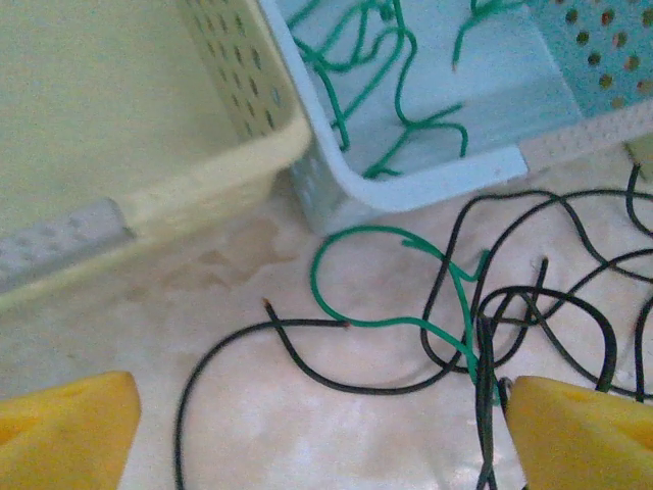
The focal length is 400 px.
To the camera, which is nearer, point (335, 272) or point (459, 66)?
point (335, 272)

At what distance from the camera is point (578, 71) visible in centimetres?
24.3

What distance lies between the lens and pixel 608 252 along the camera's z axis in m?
0.23

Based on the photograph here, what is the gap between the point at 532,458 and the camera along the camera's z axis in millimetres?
85

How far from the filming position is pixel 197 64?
0.21m

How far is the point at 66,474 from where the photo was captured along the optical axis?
0.230ft

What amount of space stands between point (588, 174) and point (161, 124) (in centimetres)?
24.6

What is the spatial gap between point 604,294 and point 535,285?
0.145ft

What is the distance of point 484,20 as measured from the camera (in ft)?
0.82

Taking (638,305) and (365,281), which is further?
(638,305)

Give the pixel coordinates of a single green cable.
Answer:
[392,322]

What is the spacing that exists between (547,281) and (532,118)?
9.8cm

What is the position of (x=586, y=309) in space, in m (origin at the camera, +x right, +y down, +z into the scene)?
(0.136, 0.031, 0.203)

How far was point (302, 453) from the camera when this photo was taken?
0.18m

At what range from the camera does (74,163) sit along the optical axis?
186 mm

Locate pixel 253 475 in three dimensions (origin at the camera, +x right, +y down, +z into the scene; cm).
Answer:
(-2.9, 9.8, 17.2)

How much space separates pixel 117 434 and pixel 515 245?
20.8 centimetres

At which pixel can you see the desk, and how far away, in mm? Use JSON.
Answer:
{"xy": [218, 271], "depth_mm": 189}

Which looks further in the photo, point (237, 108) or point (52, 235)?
point (237, 108)
